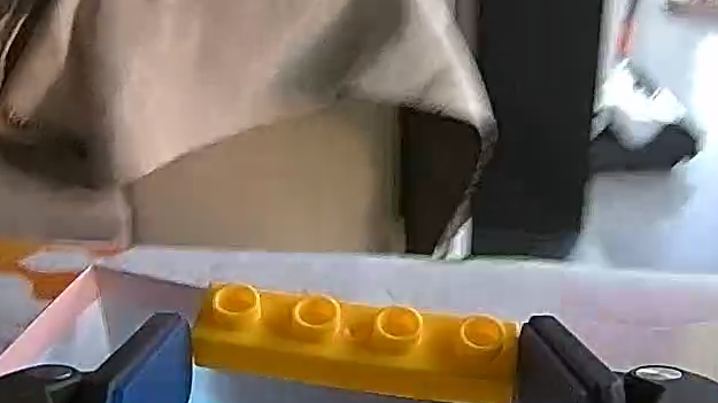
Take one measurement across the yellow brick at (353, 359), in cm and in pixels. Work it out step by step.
True size ≈ 1.4 cm
Endpoints: (350, 391), (361, 303)
Size in the image = √((361 − 350)² + (391 − 303)²) = 89 px
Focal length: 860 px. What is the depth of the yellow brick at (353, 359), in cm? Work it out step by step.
Distance from the camera = focal length × true size / size in the image = 860 × 1.4 / 89 = 13.5 cm
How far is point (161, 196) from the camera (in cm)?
67.8
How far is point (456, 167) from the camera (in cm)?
66.7
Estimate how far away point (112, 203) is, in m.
0.675
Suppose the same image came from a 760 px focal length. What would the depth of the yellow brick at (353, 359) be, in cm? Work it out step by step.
Distance from the camera = focal length × true size / size in the image = 760 × 1.4 / 89 = 12.0 cm
